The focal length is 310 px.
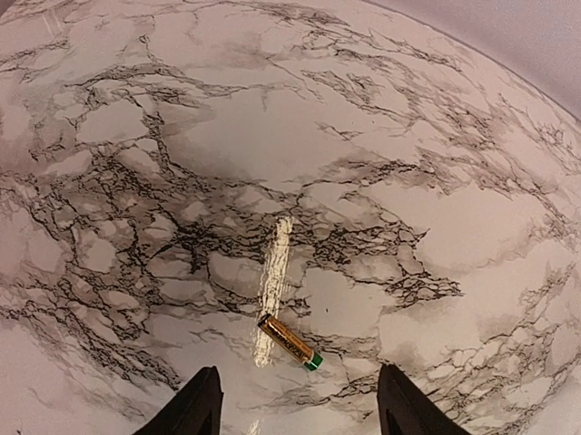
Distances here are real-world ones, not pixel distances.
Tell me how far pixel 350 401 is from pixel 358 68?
0.27m

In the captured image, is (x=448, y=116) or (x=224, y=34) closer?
(x=224, y=34)

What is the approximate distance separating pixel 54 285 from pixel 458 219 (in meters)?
0.30

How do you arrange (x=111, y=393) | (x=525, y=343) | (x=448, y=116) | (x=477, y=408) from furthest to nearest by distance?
1. (x=448, y=116)
2. (x=525, y=343)
3. (x=477, y=408)
4. (x=111, y=393)

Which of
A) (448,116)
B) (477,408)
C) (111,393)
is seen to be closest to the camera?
(111,393)

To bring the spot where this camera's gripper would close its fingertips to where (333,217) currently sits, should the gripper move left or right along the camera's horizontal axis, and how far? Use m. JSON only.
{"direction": "right", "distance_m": 0.024}

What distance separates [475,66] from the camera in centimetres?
30.5

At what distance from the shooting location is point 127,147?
0.19 m

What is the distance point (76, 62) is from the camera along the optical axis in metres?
0.20

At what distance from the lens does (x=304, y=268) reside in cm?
18.9

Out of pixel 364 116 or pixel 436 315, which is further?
pixel 364 116

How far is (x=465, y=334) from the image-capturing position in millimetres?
198

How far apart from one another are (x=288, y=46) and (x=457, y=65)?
0.670 feet

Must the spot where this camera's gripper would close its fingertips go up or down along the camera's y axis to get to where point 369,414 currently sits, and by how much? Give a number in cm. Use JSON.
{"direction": "down", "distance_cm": 7.1}

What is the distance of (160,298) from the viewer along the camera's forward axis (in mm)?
166

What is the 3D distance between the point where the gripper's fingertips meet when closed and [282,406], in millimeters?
89

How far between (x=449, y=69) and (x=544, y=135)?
0.17 m

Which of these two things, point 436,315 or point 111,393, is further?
point 436,315

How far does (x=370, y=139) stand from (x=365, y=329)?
0.14 metres

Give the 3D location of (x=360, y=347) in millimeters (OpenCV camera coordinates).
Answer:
(41, 79, 181)

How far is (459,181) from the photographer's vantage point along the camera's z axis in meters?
0.24

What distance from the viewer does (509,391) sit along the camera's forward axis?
19.1 cm

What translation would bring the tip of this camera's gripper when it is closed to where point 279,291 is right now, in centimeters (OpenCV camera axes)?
(-1.1, -1.2, 8.9)

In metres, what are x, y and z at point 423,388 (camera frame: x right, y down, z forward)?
(0.089, 0.115, 0.180)

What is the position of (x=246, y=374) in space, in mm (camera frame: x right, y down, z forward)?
(-29, 88, 163)

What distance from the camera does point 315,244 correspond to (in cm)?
19.5
